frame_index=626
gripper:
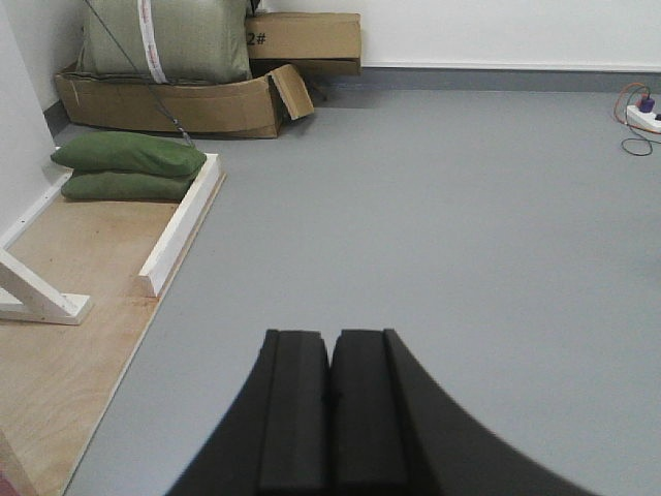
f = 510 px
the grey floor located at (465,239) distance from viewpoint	1.61 m
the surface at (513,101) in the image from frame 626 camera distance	2.42 m
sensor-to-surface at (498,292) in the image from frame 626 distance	1.42 m
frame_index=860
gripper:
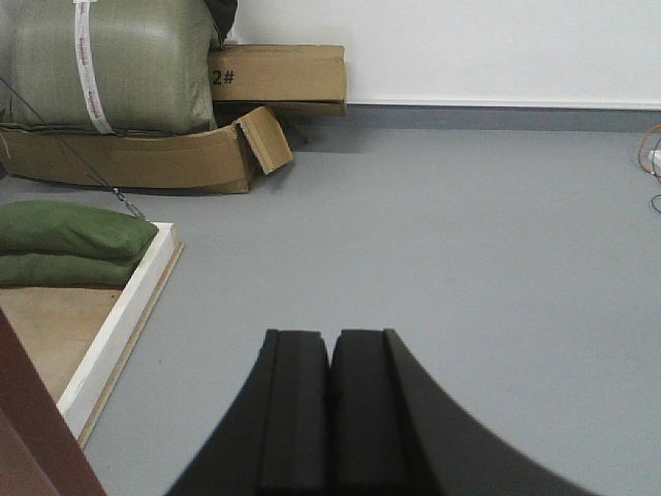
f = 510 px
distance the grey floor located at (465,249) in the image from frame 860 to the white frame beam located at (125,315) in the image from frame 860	0.99 m
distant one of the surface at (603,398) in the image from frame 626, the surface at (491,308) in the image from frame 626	the surface at (491,308) in the image from frame 626
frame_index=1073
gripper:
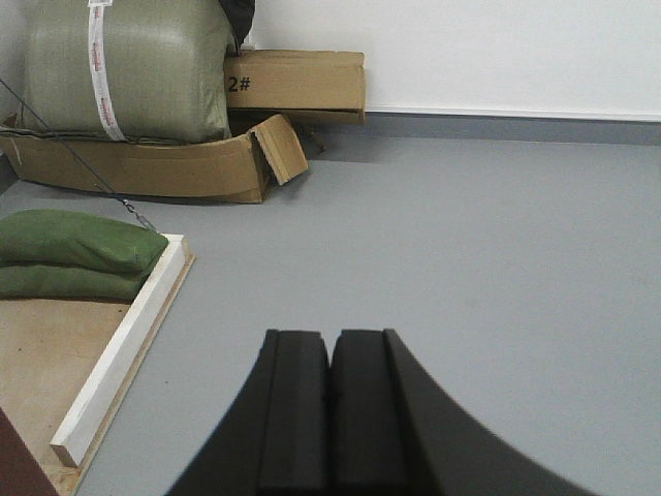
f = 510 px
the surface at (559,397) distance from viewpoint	1.17 m
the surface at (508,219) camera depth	1.72 m
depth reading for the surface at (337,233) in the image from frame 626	1.64 m
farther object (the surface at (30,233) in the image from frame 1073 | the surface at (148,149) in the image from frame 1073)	the surface at (148,149) in the image from frame 1073
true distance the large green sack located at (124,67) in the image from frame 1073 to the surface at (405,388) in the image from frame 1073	1.66 m
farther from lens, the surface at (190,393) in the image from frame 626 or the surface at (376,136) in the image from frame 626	the surface at (376,136) in the image from frame 626
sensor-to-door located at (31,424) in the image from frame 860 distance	0.39 m
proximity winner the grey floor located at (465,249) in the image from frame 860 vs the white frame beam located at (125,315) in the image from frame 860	the white frame beam
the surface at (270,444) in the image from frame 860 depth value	0.09 m
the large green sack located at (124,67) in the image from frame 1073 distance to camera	1.55 m
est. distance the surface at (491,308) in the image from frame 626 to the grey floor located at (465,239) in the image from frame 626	0.30 m
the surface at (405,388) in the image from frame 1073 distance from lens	0.10 m
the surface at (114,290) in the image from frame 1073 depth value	1.36 m
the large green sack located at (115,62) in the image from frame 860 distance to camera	1.59 m
